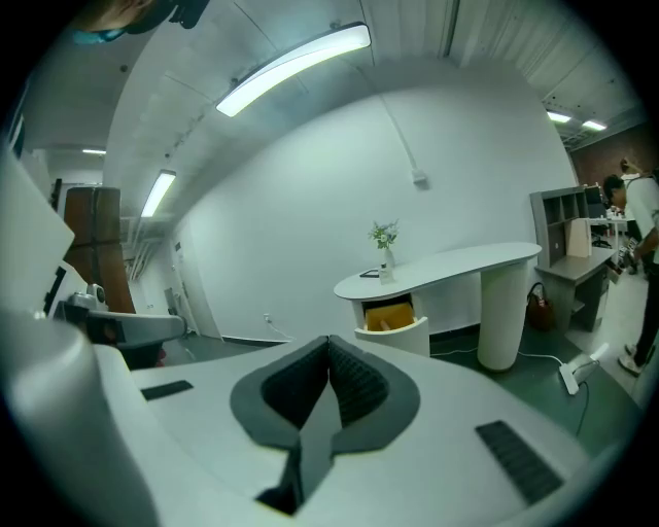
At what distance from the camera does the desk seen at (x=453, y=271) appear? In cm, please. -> Close to 58.1cm.
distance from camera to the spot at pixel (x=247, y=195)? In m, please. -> Its depth is about 1.491m.
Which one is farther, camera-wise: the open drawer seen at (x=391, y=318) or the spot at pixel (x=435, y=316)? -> The more distant is the spot at pixel (x=435, y=316).
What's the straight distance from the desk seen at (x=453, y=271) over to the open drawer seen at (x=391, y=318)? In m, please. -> 0.378m or so.
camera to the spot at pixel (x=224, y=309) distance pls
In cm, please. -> About 195.1cm from the camera.
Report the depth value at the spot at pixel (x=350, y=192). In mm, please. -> Its depth is about 1160mm.
